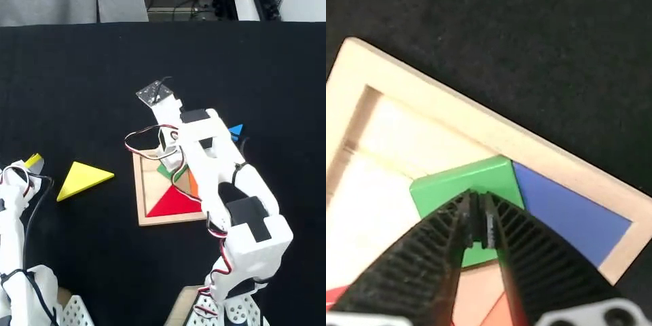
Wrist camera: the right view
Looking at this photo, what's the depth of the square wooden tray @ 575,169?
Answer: 122 millimetres.
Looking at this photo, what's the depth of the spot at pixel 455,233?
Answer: 108 millimetres.
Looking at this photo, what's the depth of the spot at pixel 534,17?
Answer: 113 millimetres.
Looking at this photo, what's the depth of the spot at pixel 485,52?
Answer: 117 millimetres.
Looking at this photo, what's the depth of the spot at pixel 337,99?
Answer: 119 millimetres.
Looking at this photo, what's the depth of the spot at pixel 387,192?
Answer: 134 millimetres.
